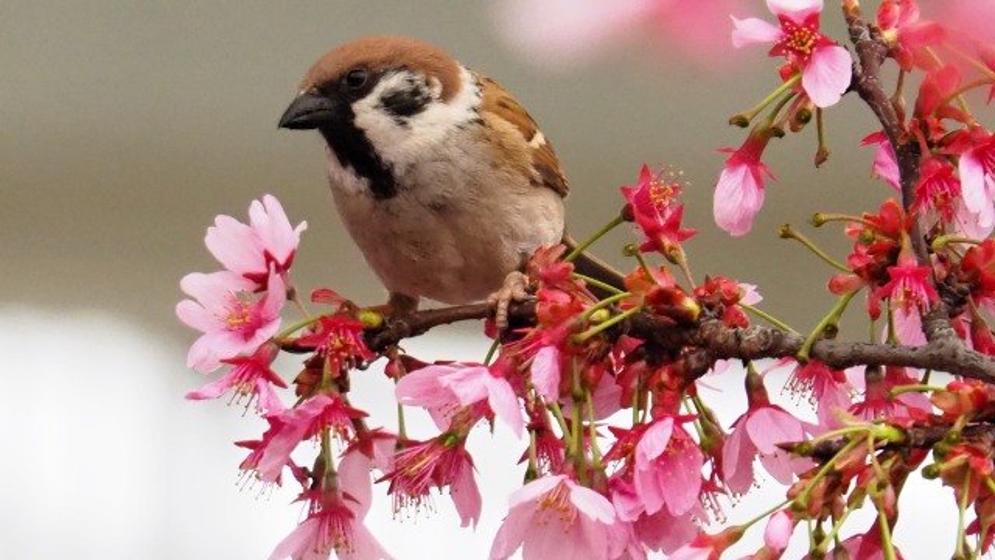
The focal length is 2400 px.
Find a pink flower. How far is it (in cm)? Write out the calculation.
Location: (460, 391)
Opposite edges: (398, 381), (516, 402)
Span in the image = √((516 - 398)² + (402 - 381)²) = 120 px
Physical span ≈ 2.6 cm
Depth = focal length × physical span / span in the image = 2400 × 2.6 / 120 = 52.0 cm
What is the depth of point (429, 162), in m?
0.710
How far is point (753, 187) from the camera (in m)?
0.525
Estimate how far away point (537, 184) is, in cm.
74.9
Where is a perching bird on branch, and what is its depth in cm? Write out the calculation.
Location: (432, 170)
Opposite edges: (330, 52), (610, 282)
Span in the image = √((610 - 330)² + (282 - 52)²) = 362 px
Physical span ≈ 10.8 cm
Depth = focal length × physical span / span in the image = 2400 × 10.8 / 362 = 71.6 cm
